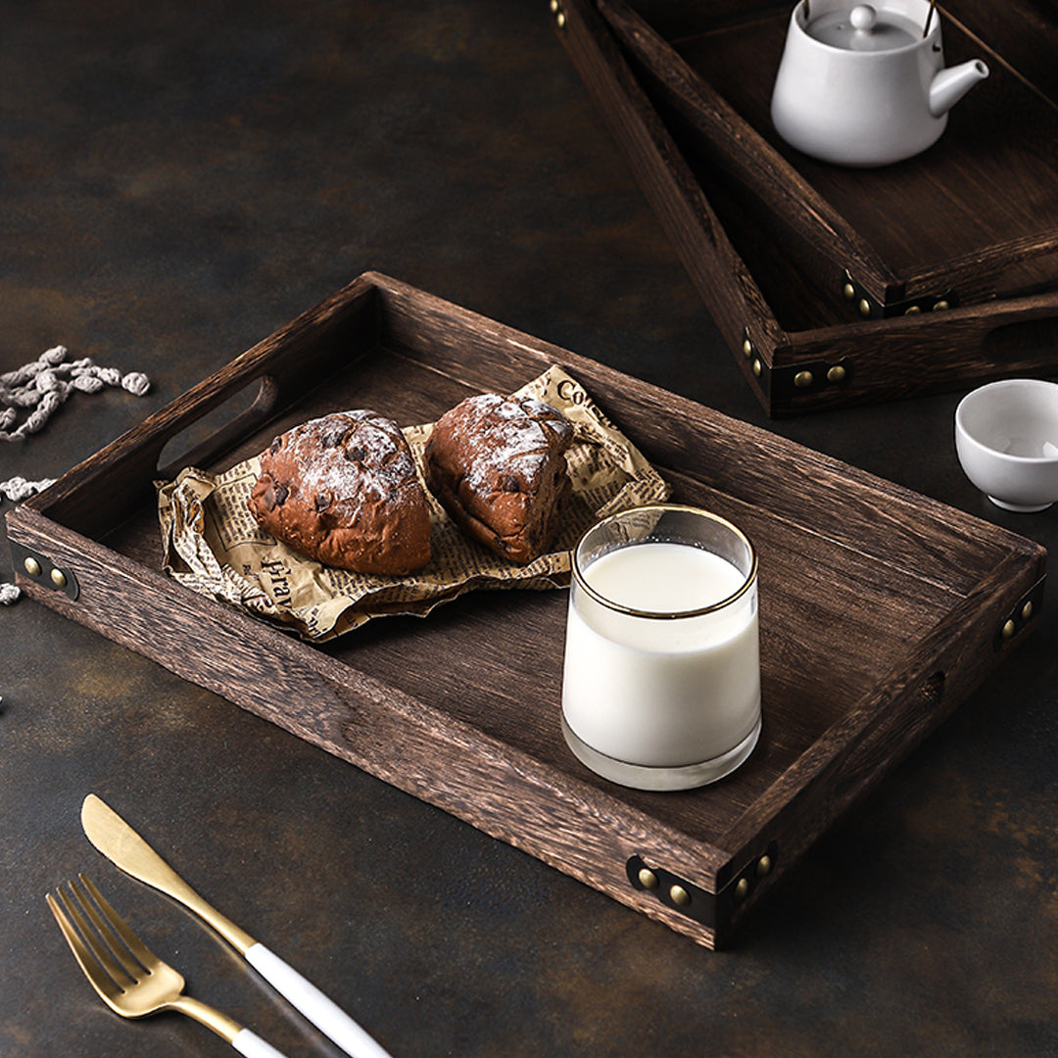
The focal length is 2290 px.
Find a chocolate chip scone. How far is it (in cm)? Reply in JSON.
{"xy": [346, 495], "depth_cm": 99.4}
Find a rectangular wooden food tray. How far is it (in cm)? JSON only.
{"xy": [497, 658], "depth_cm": 97.7}
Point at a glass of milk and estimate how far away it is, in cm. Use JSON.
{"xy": [661, 649], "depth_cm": 87.7}
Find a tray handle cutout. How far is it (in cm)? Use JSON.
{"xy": [219, 427], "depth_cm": 114.3}
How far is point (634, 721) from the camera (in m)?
0.892
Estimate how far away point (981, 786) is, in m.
0.936
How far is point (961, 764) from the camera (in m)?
0.945
